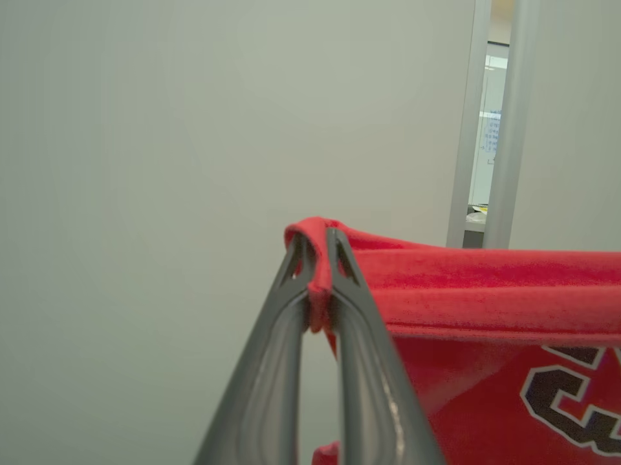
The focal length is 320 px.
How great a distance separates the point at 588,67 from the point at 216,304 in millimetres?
725

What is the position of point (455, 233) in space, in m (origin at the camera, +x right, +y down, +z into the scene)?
(0.232, 0.000, 0.500)

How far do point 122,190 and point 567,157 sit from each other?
720mm

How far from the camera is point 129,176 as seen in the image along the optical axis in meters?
0.479

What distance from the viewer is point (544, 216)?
0.515m

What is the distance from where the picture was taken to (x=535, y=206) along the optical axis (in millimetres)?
513

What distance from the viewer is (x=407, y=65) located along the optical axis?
18.24 inches

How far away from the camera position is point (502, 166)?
0.479 m

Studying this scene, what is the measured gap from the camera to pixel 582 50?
1.592 feet

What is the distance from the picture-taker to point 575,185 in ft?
1.673

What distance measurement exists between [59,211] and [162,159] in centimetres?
19.1

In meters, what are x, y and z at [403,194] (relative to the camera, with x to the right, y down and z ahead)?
(0.146, -0.062, 0.489)

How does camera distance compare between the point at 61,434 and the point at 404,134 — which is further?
the point at 61,434

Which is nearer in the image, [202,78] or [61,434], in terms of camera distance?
[202,78]

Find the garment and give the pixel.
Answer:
(508, 290)

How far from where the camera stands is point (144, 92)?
0.462 m

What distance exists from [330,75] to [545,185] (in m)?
0.394

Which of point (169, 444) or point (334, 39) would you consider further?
point (169, 444)
